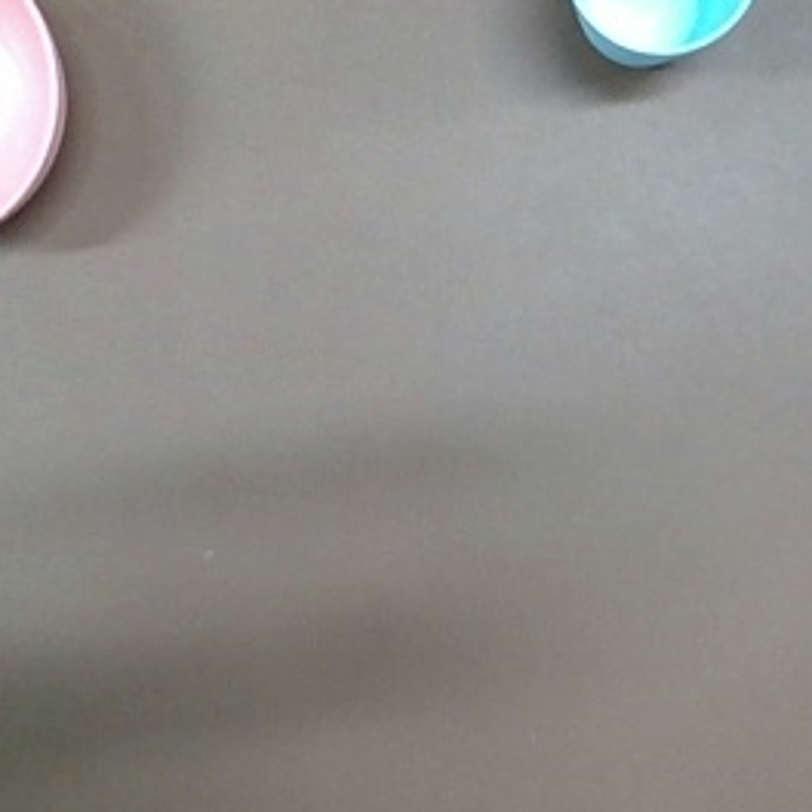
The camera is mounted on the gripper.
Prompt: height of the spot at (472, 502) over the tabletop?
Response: 0.0 in

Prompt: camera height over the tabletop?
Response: 21.6 in

